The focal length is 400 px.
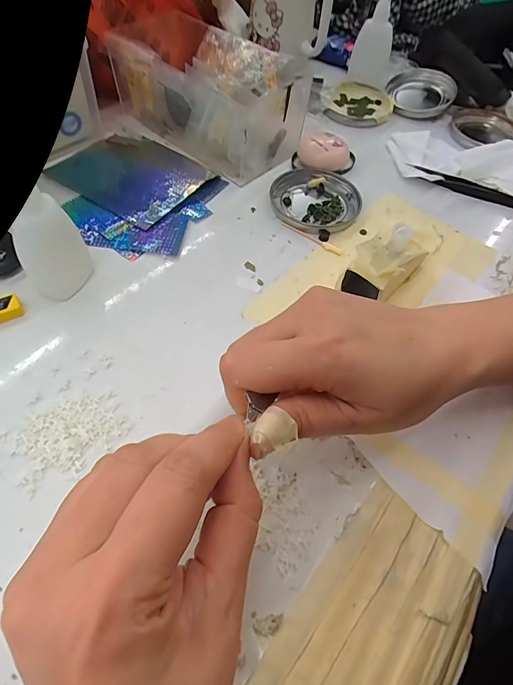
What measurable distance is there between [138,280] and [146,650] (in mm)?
237

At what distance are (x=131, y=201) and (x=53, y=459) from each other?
0.22 metres

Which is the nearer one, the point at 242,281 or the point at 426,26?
the point at 242,281

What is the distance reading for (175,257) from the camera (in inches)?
12.15

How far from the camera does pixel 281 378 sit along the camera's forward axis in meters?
0.16

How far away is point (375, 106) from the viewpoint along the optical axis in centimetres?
45.8

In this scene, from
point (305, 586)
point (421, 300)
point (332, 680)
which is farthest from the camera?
point (421, 300)

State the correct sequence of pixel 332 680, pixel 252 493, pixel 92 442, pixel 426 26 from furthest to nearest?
pixel 426 26 → pixel 92 442 → pixel 332 680 → pixel 252 493

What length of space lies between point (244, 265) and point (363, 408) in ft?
0.56

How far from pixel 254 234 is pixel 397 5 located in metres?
0.41

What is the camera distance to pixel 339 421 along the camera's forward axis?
0.568ft

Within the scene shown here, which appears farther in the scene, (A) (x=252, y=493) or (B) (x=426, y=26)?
(B) (x=426, y=26)

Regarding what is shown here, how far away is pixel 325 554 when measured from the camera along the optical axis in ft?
0.67

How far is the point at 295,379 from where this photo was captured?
16.5 cm

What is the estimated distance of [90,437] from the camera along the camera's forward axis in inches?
8.92

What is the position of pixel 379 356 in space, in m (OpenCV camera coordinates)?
(0.052, 0.006, 0.167)

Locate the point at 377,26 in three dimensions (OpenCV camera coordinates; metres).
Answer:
(0.134, -0.350, 0.439)

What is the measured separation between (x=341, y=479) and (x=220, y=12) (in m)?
0.51

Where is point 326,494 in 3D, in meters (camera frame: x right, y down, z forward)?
(0.039, 0.084, 0.221)

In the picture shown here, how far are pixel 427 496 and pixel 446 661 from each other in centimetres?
7.2

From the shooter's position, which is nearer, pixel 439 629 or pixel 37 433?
pixel 439 629

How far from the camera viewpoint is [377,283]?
10.48 inches

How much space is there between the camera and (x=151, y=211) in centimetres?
33.1
